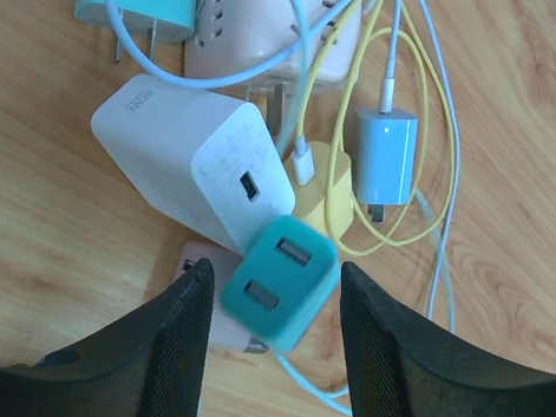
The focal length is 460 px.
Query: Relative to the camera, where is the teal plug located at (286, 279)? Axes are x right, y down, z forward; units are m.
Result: (0.002, 0.022, 0.153)
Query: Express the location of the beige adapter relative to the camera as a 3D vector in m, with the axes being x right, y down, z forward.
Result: (0.013, -0.007, 0.194)
